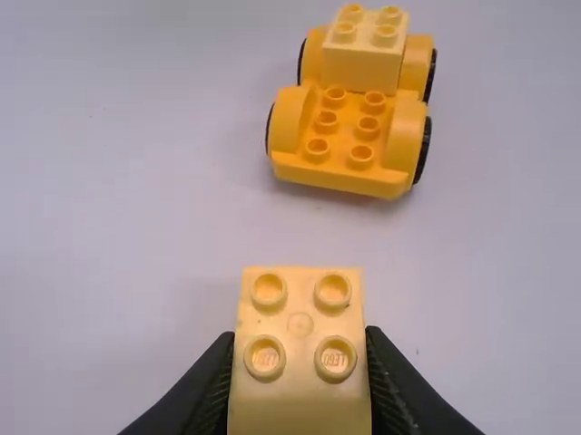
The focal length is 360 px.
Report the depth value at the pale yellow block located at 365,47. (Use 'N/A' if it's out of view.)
13.8cm
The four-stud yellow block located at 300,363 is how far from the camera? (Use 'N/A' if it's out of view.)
8.2cm
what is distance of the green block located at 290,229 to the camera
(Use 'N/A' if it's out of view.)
N/A
